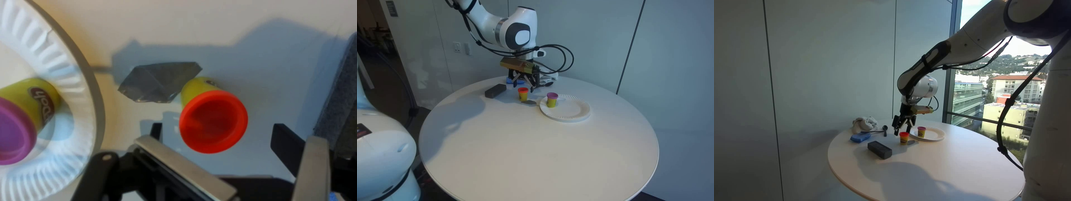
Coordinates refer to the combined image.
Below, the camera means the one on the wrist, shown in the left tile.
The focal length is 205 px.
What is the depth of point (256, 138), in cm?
22.6
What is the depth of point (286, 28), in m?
0.176
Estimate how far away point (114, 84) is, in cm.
18.4
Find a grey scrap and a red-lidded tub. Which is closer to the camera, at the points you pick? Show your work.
Grey scrap: at (160, 82), depth ≈ 18.7 cm
Red-lidded tub: at (210, 117), depth ≈ 14.7 cm
Compare the depths: 14.7 < 18.7
Closer: red-lidded tub
